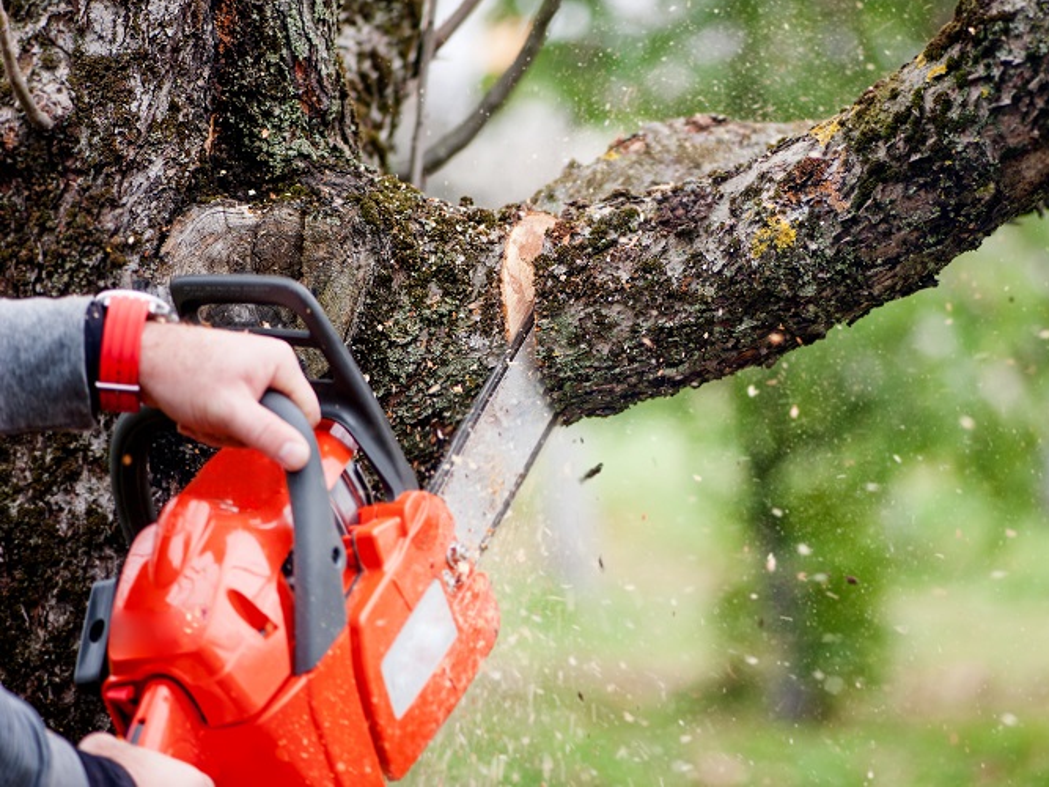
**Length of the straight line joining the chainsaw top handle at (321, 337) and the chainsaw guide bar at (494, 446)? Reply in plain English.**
They're about 21.2 centimeters apart.

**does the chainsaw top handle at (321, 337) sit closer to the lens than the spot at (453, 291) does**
yes

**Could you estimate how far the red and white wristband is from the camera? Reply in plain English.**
Depth: 69.8 centimeters.

